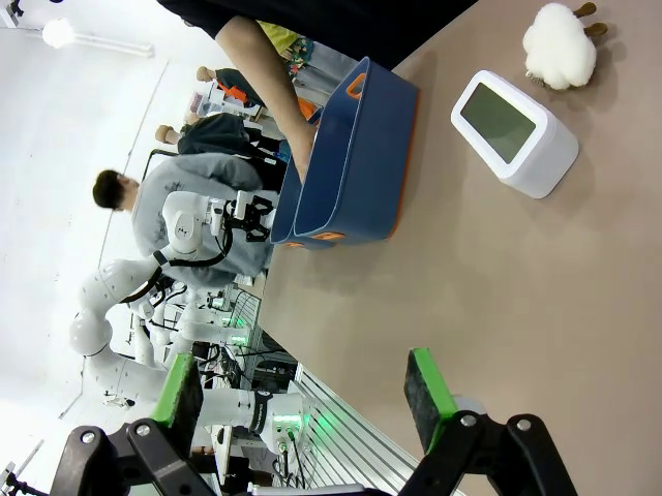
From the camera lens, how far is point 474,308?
33.6 cm

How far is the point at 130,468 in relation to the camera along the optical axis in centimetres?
8.4

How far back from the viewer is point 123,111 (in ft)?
13.285

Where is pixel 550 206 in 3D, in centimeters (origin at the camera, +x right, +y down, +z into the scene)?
(18.3, -4.1, 27.4)

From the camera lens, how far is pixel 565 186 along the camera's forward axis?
262mm

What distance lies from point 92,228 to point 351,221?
4.705 m

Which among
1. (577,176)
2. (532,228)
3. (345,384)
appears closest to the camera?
(577,176)

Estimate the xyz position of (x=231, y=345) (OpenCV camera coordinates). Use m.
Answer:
(-0.619, 0.558, 2.208)

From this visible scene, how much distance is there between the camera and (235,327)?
2.327m

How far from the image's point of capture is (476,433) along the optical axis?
0.087 meters

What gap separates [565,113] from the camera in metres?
0.268

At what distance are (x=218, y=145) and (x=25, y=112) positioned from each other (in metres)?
3.355

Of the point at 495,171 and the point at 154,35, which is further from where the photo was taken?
the point at 154,35

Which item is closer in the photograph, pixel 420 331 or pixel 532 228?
pixel 532 228

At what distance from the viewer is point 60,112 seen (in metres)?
3.660

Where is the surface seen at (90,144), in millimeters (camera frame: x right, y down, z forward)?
(-3059, -1411, 3917)

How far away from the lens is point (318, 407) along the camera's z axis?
3.165 ft

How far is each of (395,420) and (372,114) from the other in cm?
39.9

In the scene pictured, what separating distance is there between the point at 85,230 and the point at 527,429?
505.9cm

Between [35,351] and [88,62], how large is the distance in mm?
3898

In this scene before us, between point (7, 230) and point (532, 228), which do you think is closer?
point (532, 228)

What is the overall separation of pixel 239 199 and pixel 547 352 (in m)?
0.851

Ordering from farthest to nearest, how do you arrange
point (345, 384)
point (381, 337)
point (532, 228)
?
point (345, 384) > point (381, 337) > point (532, 228)
